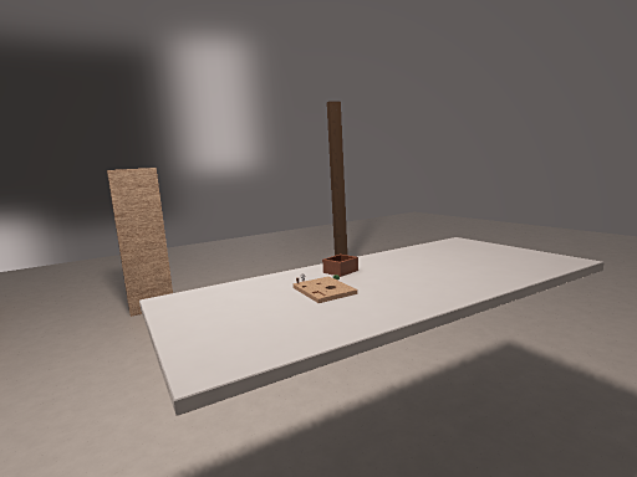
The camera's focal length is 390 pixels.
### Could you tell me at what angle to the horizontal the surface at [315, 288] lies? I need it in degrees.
About 1 degree

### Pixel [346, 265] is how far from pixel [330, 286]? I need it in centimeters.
About 16 centimeters

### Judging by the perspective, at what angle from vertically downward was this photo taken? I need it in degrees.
About 79 degrees

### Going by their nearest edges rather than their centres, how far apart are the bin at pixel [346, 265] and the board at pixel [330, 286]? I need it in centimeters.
About 5 centimeters

